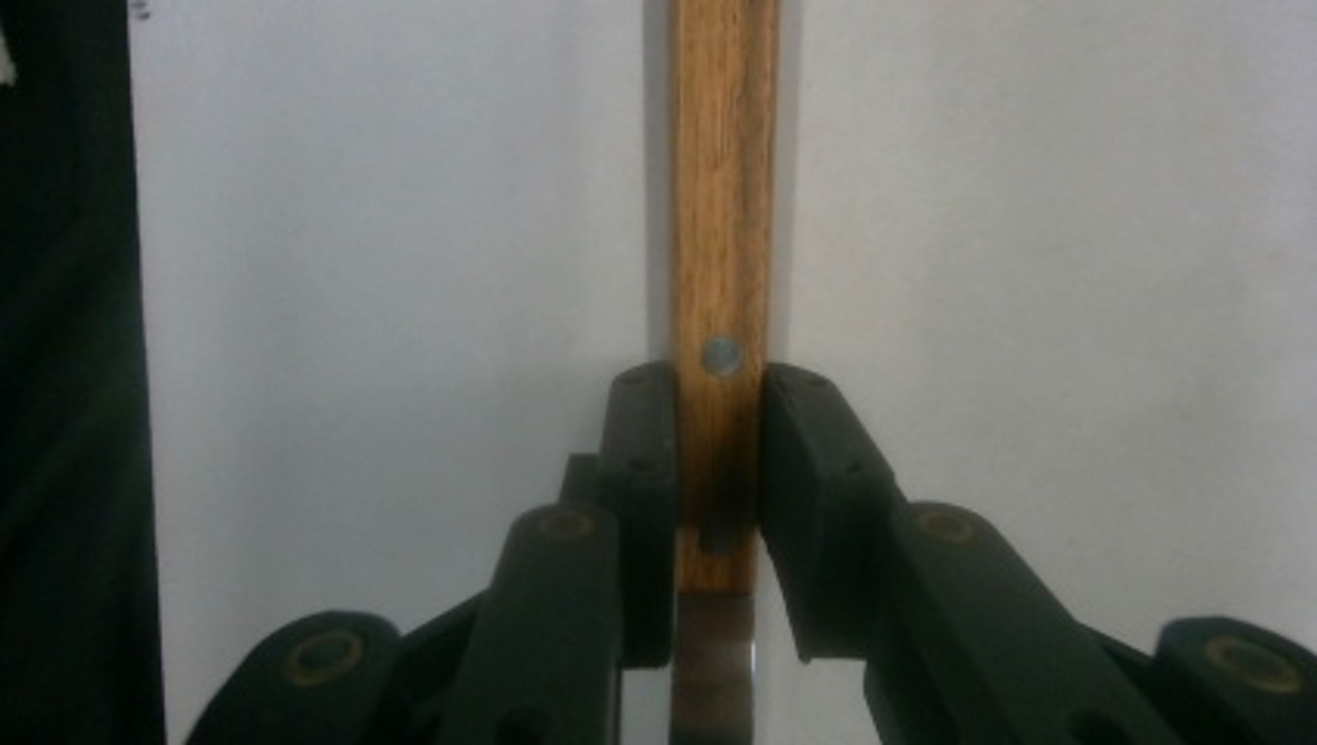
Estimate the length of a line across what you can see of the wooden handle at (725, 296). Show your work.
Physical size ≈ 1.1 cm
Edges: (675, 296), (765, 296)
Apparent size = 765 - 675 = 90 px
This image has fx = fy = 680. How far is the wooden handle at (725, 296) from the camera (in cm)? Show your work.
Depth = focal length · physical size / apparent size = 680 · 1.1 / 90 = 8.3 cm
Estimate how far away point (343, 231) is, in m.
0.107
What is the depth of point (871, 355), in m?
0.113
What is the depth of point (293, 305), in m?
0.107
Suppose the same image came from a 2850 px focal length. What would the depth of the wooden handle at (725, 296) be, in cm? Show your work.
Depth = focal length · physical size / apparent size = 2850 · 1.1 / 90 = 34.8 cm
